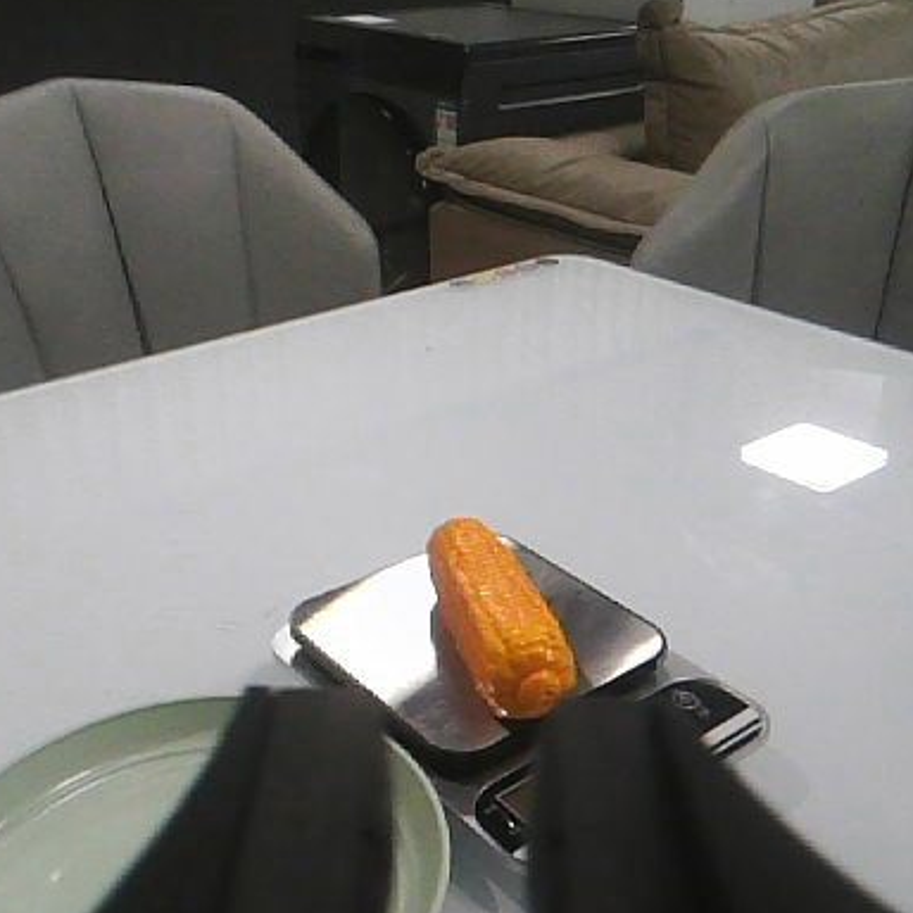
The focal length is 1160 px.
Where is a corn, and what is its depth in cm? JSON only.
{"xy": [507, 636], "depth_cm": 47.4}
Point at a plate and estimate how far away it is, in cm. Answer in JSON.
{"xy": [17, 869], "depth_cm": 45.1}
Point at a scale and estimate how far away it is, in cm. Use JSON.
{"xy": [372, 636], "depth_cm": 54.2}
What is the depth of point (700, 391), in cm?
89.4
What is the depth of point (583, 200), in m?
1.814
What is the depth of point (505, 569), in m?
0.519
